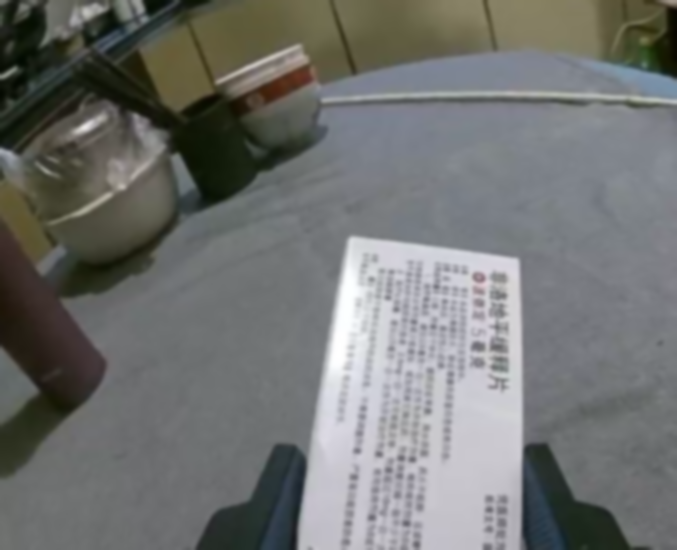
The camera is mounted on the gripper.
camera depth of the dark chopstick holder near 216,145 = 0.594 metres
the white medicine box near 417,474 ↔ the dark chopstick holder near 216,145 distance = 0.541 metres
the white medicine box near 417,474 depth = 0.107 metres
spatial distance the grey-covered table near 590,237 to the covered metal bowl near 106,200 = 0.442 metres
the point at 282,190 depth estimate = 0.580 metres
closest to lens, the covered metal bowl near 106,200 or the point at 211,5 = The covered metal bowl near 106,200
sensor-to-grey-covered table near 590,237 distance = 0.373 metres
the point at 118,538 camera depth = 0.303 metres
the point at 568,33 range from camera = 1.452 metres
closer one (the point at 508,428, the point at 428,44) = The point at 508,428
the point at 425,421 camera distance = 0.114 metres
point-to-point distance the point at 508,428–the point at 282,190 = 0.491 metres
